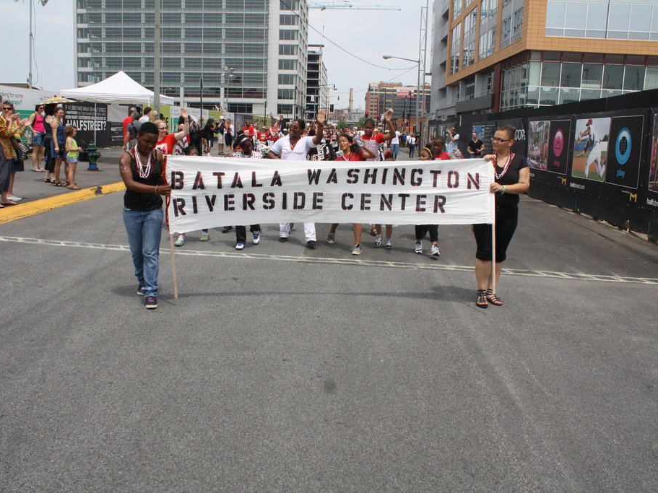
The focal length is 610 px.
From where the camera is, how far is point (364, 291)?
7.09 m

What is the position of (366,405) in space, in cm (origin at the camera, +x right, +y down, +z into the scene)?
(25, 105, 409)

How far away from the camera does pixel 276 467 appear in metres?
3.29

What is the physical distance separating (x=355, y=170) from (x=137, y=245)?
2.57m

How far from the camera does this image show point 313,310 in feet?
20.4

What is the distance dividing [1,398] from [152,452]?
51.3 inches

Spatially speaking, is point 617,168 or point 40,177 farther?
point 40,177

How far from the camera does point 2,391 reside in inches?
159

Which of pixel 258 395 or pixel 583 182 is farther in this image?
pixel 583 182

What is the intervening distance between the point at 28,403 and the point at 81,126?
2456 cm

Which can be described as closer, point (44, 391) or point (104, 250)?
point (44, 391)

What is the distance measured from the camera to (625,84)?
3981 cm

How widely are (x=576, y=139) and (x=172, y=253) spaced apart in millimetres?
12558

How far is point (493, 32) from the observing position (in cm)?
4675

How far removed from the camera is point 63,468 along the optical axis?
3184 millimetres

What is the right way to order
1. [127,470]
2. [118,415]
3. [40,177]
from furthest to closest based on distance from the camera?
1. [40,177]
2. [118,415]
3. [127,470]

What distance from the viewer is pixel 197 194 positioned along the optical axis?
6705 millimetres

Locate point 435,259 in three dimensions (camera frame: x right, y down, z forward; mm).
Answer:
(1628, 198, 9417)

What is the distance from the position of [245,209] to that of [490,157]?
108 inches

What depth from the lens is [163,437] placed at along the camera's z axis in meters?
3.55

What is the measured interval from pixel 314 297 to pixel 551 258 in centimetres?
491

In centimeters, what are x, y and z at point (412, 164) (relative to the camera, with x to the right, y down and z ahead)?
(97, -96, 717)

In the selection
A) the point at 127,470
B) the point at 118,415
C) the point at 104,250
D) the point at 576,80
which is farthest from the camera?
the point at 576,80
